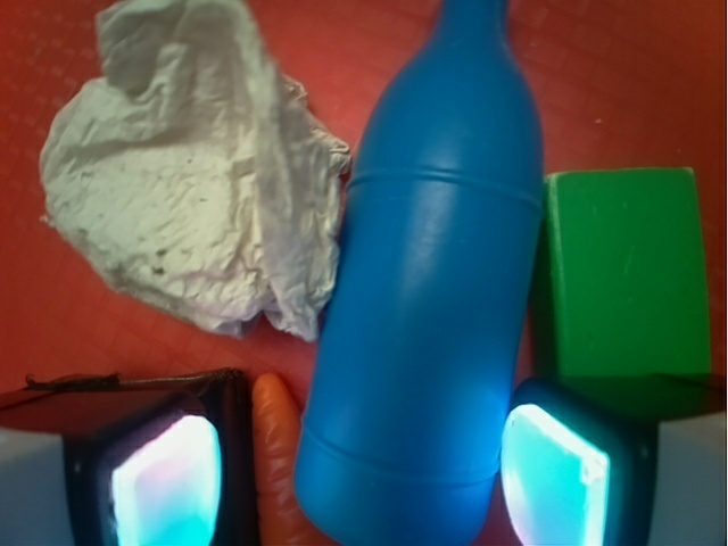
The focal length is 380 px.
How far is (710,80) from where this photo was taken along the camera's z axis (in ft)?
0.315
